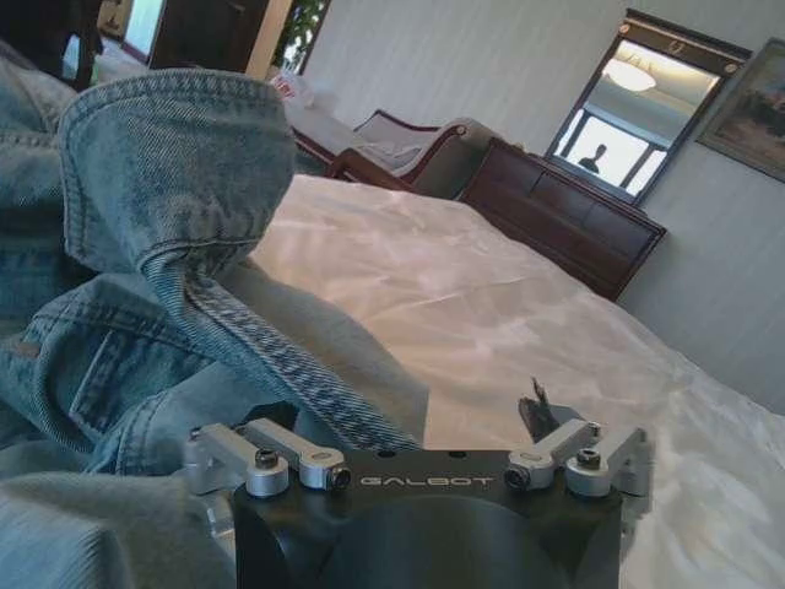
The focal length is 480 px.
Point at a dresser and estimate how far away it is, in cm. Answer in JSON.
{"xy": [601, 238], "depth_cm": 274.5}
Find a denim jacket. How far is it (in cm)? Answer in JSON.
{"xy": [142, 184], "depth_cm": 20.8}
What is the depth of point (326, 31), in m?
4.129
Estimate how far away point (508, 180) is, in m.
2.990
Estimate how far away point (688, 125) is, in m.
2.849
